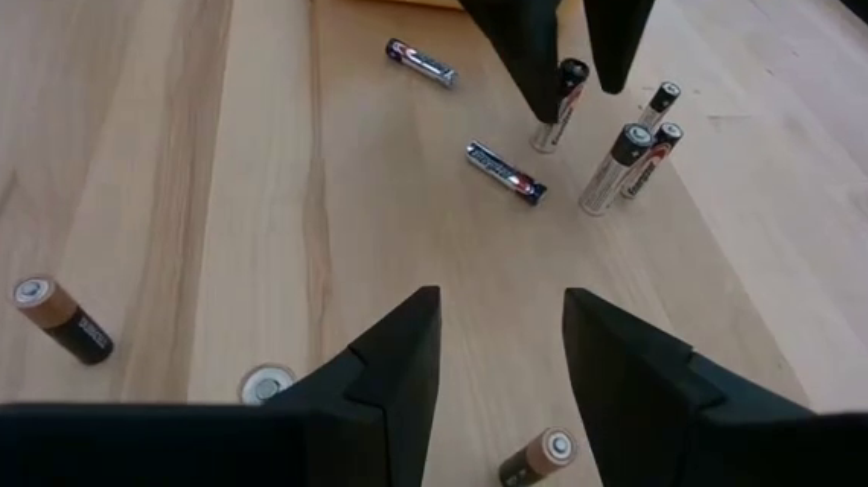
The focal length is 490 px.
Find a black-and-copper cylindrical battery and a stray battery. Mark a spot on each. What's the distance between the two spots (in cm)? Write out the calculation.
Black-and-copper cylindrical battery: at (548, 452), depth ≈ 12.9 cm
Stray battery: at (405, 55), depth ≈ 27.3 cm
Gap in the image plane ≈ 16.1 cm
Depth gap = 27.3 − 12.9 = 14.4 cm
Total distance = √(gap in the image plane² + depth gap²) = √(16.1² + 14.4²) = 21.6 cm
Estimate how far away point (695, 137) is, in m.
0.291
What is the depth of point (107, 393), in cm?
15.2
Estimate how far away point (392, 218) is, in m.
0.213
